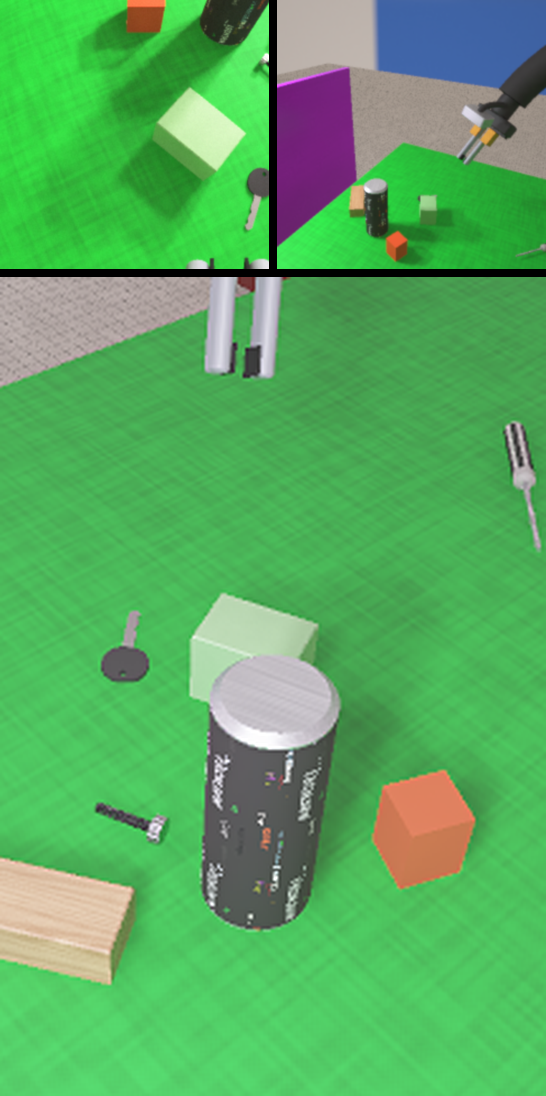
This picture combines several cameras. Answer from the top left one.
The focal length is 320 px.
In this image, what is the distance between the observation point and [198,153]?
0.23 m

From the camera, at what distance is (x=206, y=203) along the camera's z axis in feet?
0.87

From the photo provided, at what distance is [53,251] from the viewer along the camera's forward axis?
252 mm

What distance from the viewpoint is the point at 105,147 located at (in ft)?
0.91

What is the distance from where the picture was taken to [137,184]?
0.881 feet

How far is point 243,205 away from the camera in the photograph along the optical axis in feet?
0.86
